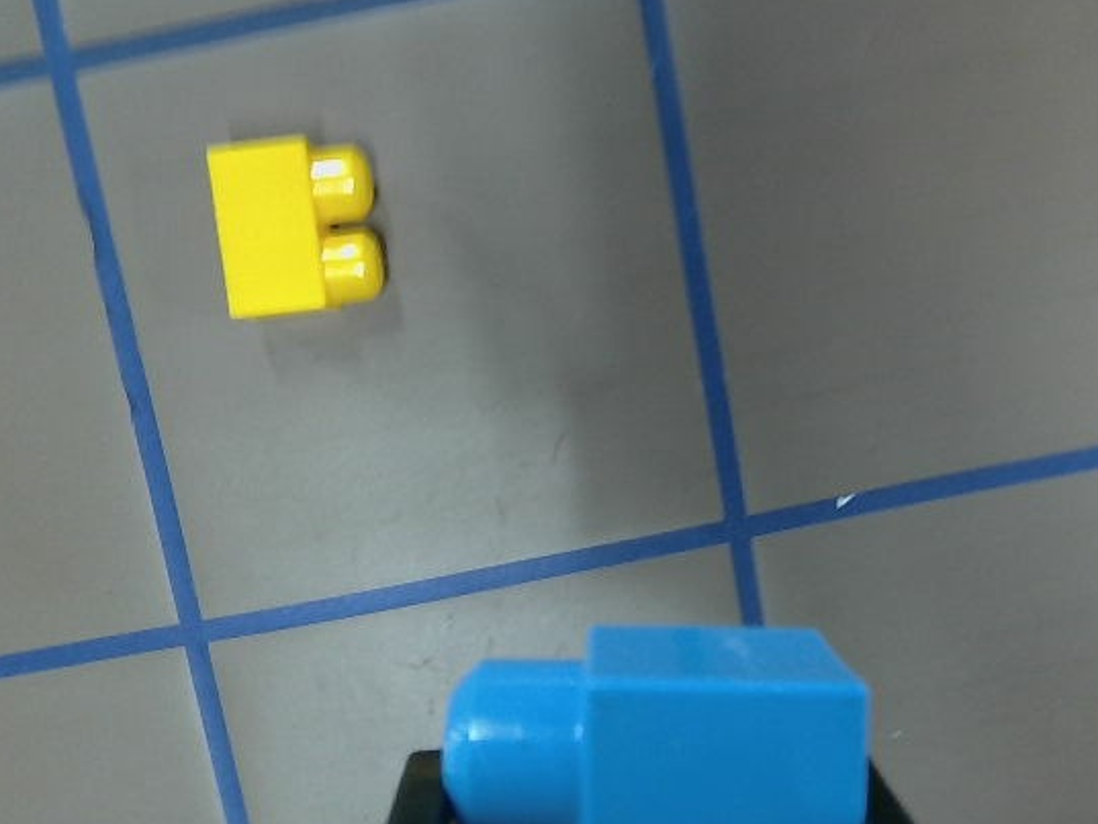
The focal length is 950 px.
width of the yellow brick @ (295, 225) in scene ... 60 mm
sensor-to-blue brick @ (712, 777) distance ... 124 mm
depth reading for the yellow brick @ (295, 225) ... 371 mm
